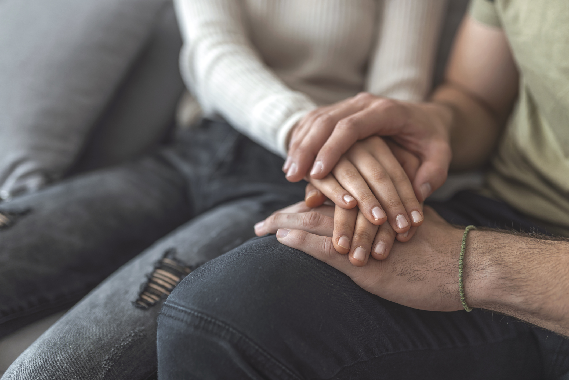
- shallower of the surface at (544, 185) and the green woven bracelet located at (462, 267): The green woven bracelet located at (462, 267)
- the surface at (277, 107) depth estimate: 48.1 cm
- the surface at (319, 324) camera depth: 29.9 cm
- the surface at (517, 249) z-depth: 33.1 cm
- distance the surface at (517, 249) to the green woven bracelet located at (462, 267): 4.8 cm
